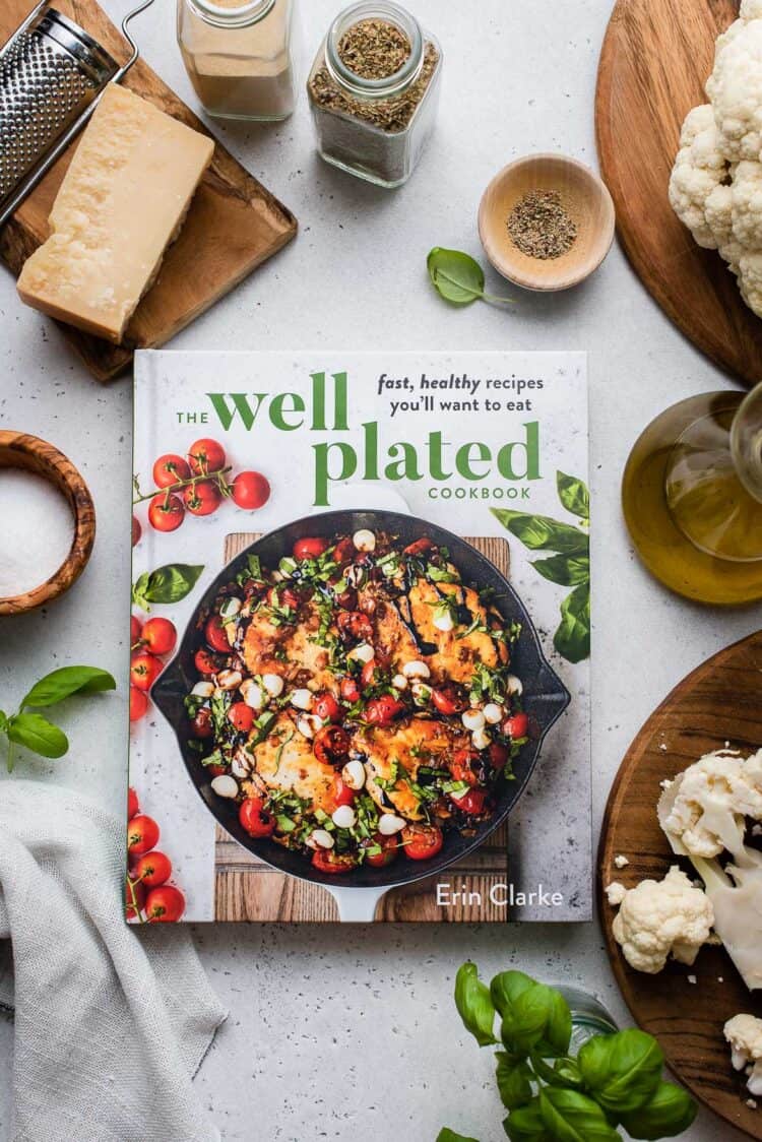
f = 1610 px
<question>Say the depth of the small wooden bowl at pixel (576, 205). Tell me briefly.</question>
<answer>The depth is 733 millimeters.</answer>
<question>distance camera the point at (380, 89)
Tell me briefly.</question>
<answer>691 millimeters or so.</answer>
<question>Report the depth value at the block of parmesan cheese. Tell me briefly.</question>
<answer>712 millimeters, roughly.</answer>
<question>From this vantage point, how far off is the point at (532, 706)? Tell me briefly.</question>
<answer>I'd say 729 millimeters.</answer>
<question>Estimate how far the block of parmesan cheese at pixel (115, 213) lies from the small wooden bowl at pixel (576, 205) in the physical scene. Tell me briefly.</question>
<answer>Roughly 207 millimeters.</answer>
